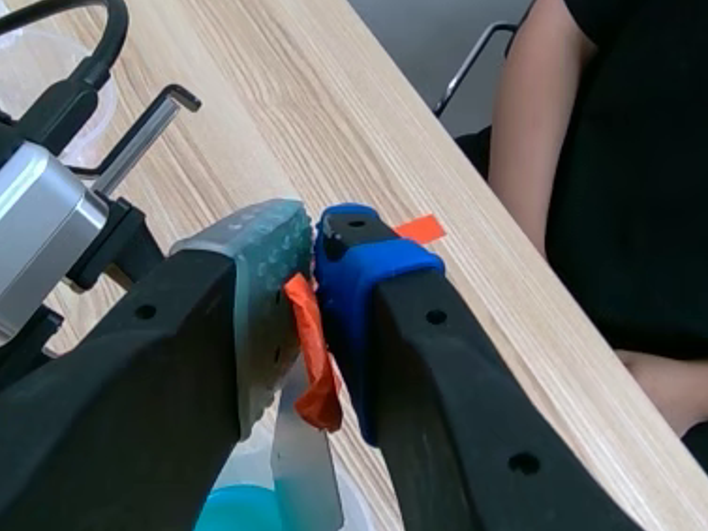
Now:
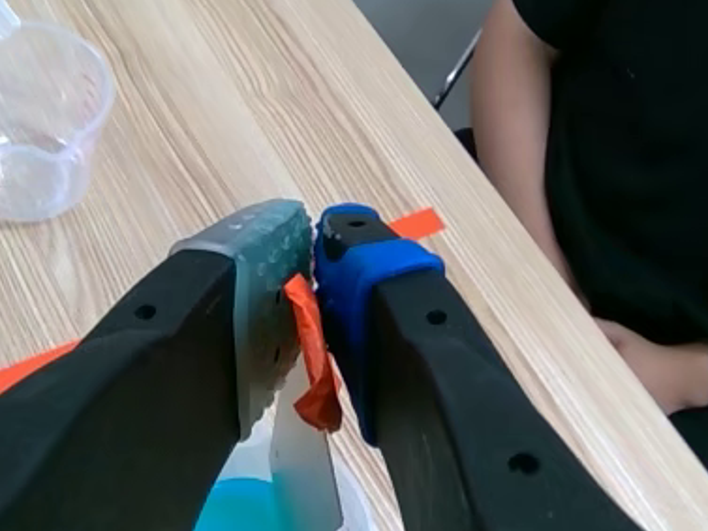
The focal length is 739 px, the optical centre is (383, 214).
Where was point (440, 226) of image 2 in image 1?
[441, 232]
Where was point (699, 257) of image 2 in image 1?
[700, 264]
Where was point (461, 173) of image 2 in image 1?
[462, 180]
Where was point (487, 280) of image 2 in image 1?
[487, 286]
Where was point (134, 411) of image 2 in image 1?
on the gripper
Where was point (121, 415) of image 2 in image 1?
on the gripper
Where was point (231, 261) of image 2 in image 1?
on the gripper
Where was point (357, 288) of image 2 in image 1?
on the gripper
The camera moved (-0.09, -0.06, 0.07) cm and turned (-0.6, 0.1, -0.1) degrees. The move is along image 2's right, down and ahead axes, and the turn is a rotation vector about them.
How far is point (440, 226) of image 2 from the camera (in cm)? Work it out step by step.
Match in image 1: (441, 232)
Lens distortion: small
Without the rotation = (441, 232) rotated by (0.6, -0.1, 0.1) degrees = (440, 224)
Parallax in y = 224 - 226 = -2 px, too small to triangulate
Depth ≈ 53.9 cm
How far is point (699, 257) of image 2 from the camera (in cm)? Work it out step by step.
Match in image 1: (700, 264)
Lens distortion: small
Without the rotation = (700, 264) rotated by (0.6, -0.1, 0.1) degrees = (698, 257)
Parallax in x = 698 - 699 = -1 px, too small to triangulate
Depth ≈ 67.3 cm
